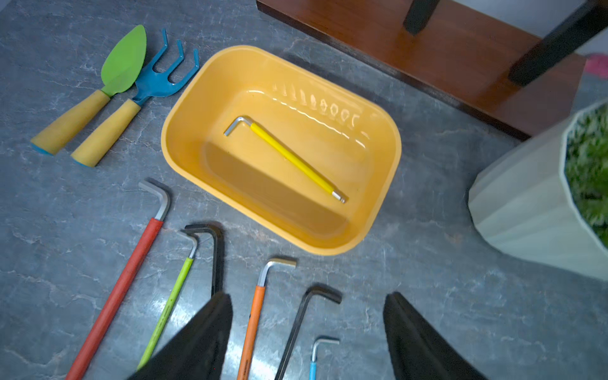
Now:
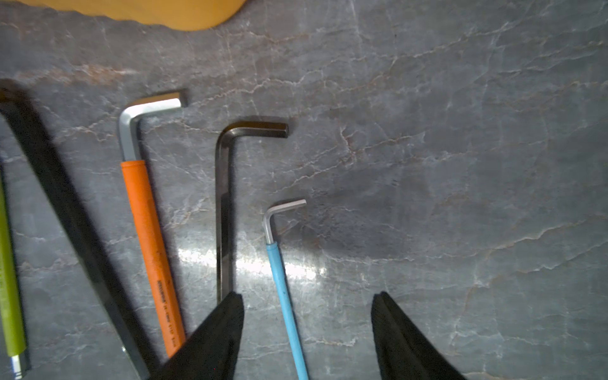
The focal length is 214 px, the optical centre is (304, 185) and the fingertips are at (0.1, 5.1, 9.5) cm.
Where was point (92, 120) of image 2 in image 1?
[248, 255]
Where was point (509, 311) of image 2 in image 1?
out of view
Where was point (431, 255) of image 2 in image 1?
out of view
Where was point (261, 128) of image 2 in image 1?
[327, 293]
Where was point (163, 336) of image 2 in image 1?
out of view
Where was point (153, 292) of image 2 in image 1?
[240, 367]
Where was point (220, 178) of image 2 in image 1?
[299, 310]
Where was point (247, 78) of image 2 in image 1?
[328, 265]
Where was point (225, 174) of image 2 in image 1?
[302, 309]
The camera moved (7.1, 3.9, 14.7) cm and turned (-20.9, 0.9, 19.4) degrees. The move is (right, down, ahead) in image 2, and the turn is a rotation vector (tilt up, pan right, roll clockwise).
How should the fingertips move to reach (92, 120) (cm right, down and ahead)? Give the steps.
Same point in image 1: (248, 255)
Lens distortion: small
Without the rotation = (248, 255) rotated by (20.9, -0.9, -19.4) degrees = (260, 190)
Shift in x = 260 − 92 = 168 px
Pixels from centre = 260 − 304 = -44 px
Depth = (focal length × move right − pixels from centre × move ahead) / shift = (214 × 7.1 − (-44) × 14.7) / 168 = (1519.4 − (-646.8)) / 168 = 2166.2 / 168 = 12.9 cm
Right of the camera ≈ -12.8 cm
Down from the camera ≈ -3.7 cm
From the fingertips = (right, down, depth) − fingertips = (-12.8, -3.7, 12.9) − (0.1, 5.1, 9.5) = (-12.9, -8.8, 3.4) cm
Would closing now pinch that exact spot? no
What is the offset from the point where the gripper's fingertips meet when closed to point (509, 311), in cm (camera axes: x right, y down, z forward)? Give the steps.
Same point in image 1: out of view, so can't triangulate
Depth by eye ≈ 14.5 cm
Right of the camera ≈ 14.0 cm
Down from the camera ≈ 8.0 cm
From the fingertips = (right, down, depth) − fingertips = (14.0, 8.0, 14.5) − (0.1, 5.1, 9.5) = (13.9, 2.9, 5.0) cm
Would closing now pinch that exact spot? no
